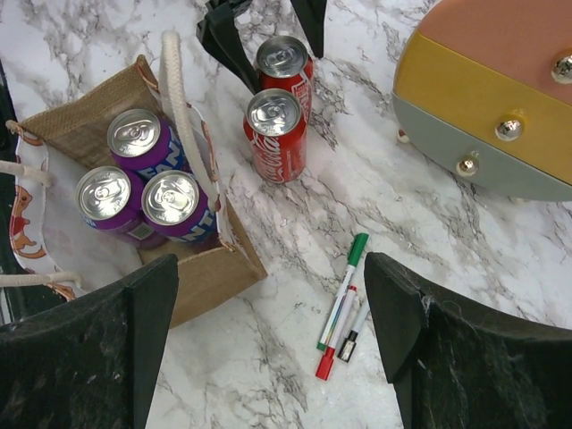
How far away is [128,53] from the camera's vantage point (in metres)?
0.518

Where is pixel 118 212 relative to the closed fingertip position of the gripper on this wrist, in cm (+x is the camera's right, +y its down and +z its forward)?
(-14.9, -2.2, 17.3)

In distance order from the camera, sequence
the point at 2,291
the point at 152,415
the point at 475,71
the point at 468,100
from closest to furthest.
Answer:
the point at 475,71 → the point at 468,100 → the point at 152,415 → the point at 2,291

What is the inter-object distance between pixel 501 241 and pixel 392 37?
1.048 feet

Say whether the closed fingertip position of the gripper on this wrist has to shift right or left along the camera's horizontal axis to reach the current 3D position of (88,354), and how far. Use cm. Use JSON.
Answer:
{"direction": "left", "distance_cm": 3.8}

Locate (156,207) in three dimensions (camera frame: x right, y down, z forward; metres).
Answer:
(-0.120, -0.008, 0.323)

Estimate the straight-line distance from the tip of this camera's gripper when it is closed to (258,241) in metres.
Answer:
0.279

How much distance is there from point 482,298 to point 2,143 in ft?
2.106

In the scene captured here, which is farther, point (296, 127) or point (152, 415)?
point (152, 415)

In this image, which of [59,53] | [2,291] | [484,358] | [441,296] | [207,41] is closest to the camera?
[484,358]

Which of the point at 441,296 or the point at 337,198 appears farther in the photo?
the point at 337,198

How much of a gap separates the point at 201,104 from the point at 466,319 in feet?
1.555

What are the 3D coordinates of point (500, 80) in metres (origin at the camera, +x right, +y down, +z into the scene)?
(0.172, -0.109, 0.281)

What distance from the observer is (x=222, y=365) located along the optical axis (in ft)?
1.274

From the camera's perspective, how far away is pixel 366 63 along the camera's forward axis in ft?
1.618

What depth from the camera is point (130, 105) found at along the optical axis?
350mm

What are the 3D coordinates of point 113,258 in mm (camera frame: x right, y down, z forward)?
(-191, 47, 385)

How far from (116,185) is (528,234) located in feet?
1.503

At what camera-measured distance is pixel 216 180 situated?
11.40 inches

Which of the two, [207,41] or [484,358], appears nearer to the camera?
[484,358]

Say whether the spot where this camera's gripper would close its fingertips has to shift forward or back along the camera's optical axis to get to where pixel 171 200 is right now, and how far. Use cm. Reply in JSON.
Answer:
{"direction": "forward", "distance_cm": 17.4}

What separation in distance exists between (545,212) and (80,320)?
1.626ft

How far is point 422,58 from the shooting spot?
0.308 m

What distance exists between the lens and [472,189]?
43.3 centimetres

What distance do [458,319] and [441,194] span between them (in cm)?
39.0

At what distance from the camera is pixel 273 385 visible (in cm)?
38.0

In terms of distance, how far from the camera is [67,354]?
7.1 centimetres
